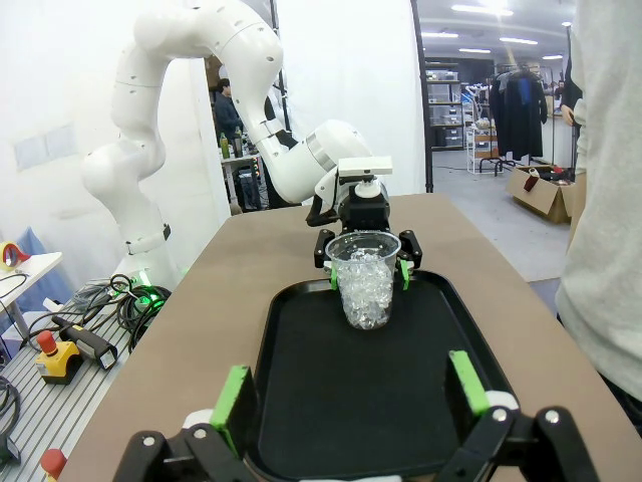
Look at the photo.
Along the image's vertical axis, the ice is displaced from the tray seen at (x=353, y=402) in this direction: up.
the on-screen vertical direction for getting the cup to the tray seen at (x=353, y=402) is down
